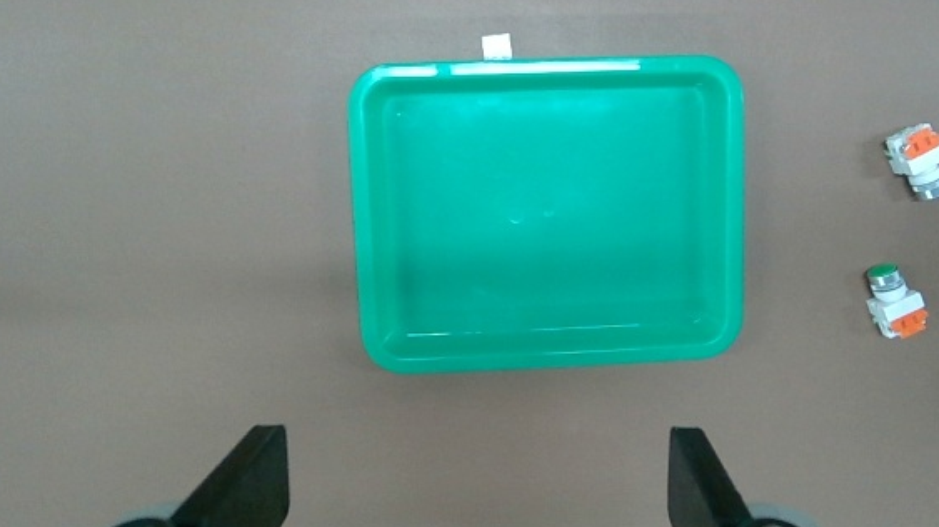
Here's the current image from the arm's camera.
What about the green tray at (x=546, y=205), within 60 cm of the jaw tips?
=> yep
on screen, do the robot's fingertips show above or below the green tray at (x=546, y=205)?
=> below
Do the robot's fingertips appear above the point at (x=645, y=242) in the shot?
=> nope
